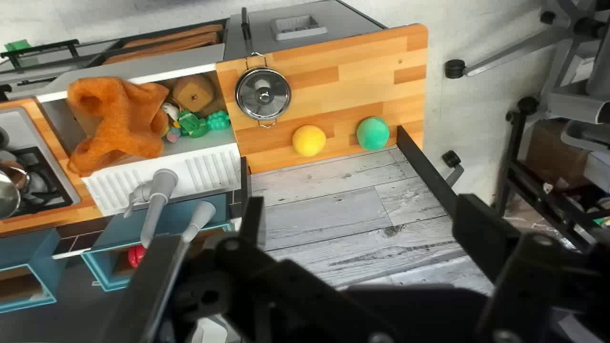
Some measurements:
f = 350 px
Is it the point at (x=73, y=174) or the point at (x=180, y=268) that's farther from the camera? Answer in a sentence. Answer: The point at (x=73, y=174), it's more distant.
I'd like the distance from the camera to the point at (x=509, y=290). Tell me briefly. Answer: Estimated at 8.5 centimetres.
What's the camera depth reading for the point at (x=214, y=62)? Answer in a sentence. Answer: I'd estimate 64.8 centimetres.
